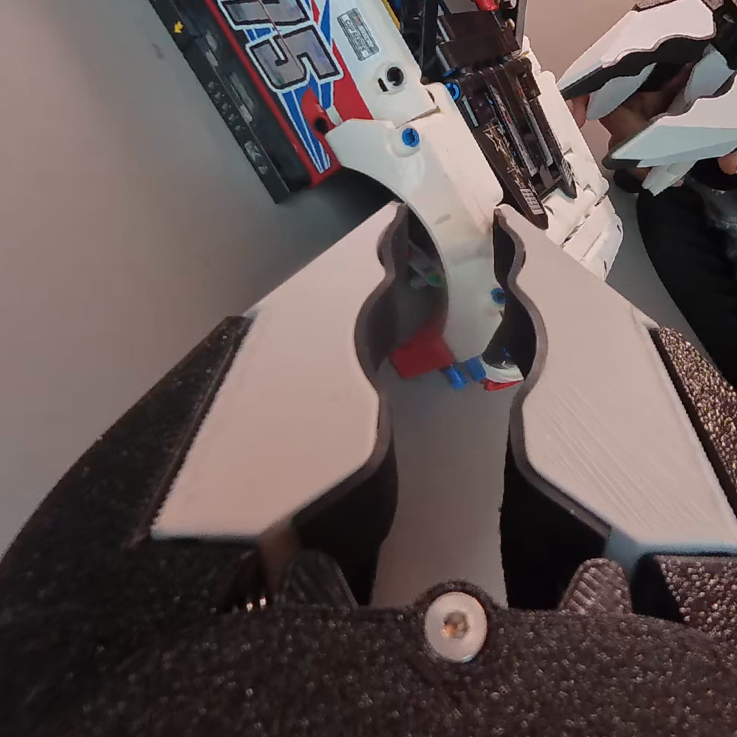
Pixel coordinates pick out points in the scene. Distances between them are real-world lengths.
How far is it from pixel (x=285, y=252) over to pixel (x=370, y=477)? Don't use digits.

one hundred millimetres

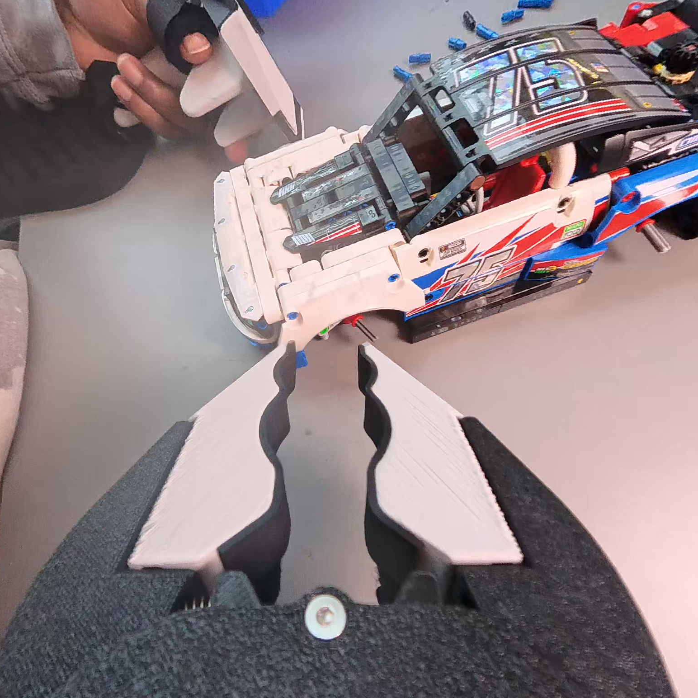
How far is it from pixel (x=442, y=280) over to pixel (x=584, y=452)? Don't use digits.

one hundred millimetres

